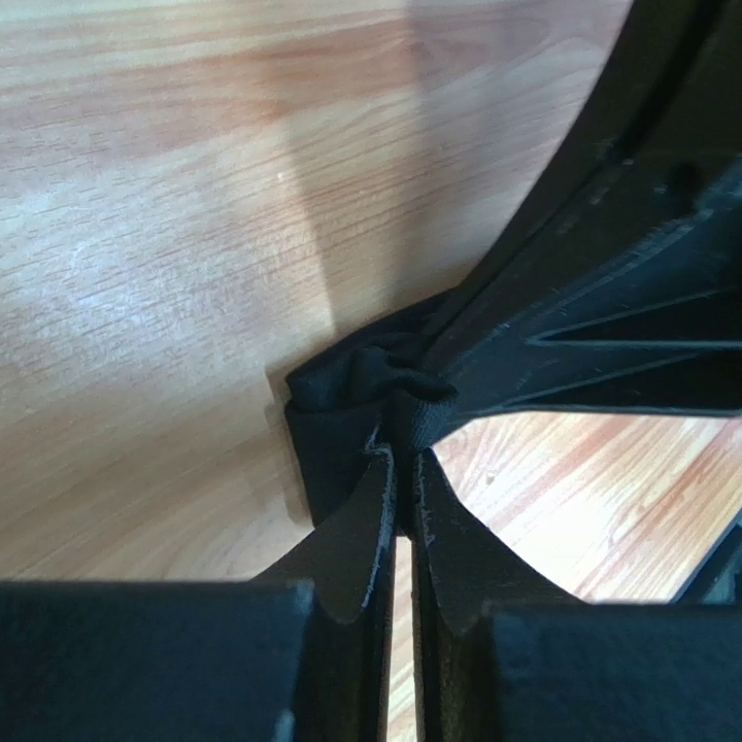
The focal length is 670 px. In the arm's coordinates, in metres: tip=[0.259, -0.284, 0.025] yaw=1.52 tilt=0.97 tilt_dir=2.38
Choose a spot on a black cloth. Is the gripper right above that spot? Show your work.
Black cloth: pixel (364, 395)
Going straight down, the gripper lands at: (350, 443)
Error right in the image ≈ -0.006 m, after correcting for the viewing angle (in raw pixels, the point is right of the landing spot)
Error up in the image ≈ 0.015 m
Image right, in the arm's axes = (cos(yaw), sin(yaw)) = (cos(1.52), sin(1.52)) = (0.051, 0.999)
Image up, in the arm's axes = (-sin(yaw), cos(yaw)) = (-0.999, 0.051)
Move = error right · image right + error up · image up = -0.006 · (0.051, 0.999) + 0.015 · (-0.999, 0.051) = (-0.015, -0.005) m
Goal = tip + move = (0.259, -0.284) + (-0.015, -0.005) = (0.244, -0.289) m
Length of the move = √((-0.015)² + (-0.005)²) = 0.016 m
Lined up (within 0.02 m)? 0.016 < 0.02, so yes
